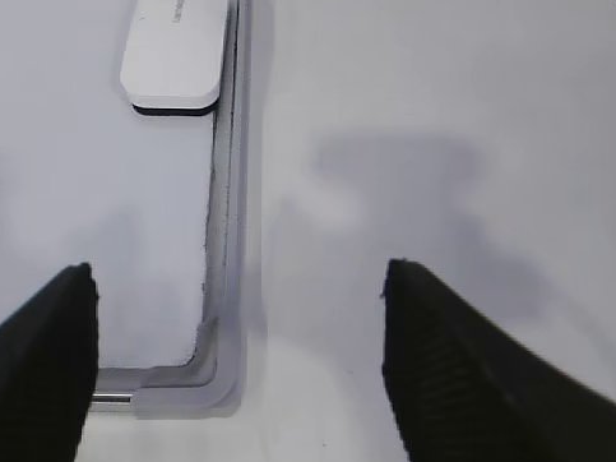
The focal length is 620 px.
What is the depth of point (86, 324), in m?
0.110
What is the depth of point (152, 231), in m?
0.337
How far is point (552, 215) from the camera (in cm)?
34.7
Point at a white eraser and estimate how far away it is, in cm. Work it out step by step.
Position in the image: (174, 52)
Opposite edges: (130, 31), (224, 41)
Size in the image = sqrt((224 - 130)^2 + (41 - 31)^2) = 95 px
Real size ≈ 6.0 cm
Distance from the camera = focal length * real size / size in the image = 620 * 6.0 / 95 = 39.2 cm
